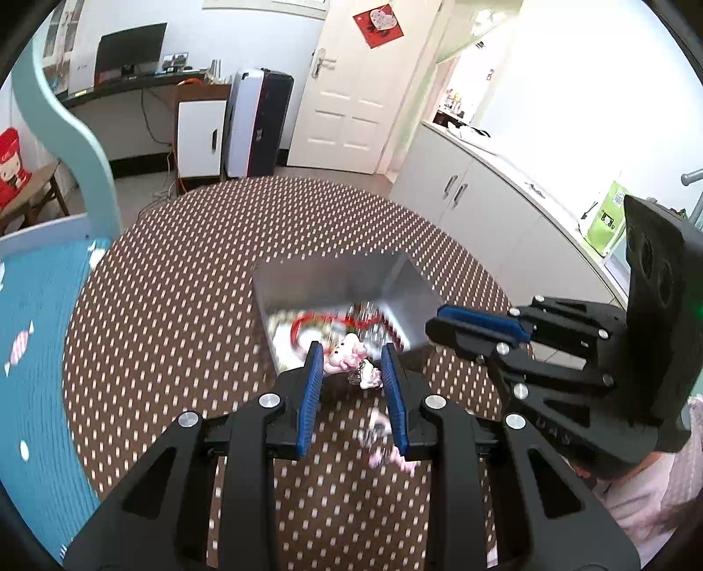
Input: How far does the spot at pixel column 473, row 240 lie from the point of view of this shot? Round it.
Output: 102 centimetres
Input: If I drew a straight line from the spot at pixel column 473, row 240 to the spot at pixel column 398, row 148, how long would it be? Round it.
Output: 167 centimetres
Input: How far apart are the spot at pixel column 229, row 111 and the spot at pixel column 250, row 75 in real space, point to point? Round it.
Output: 25 centimetres
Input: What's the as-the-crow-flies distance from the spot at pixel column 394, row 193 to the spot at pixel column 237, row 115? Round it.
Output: 105 centimetres
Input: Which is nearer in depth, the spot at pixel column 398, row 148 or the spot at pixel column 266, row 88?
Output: the spot at pixel column 266, row 88
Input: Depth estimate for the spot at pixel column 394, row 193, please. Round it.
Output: 141 centimetres
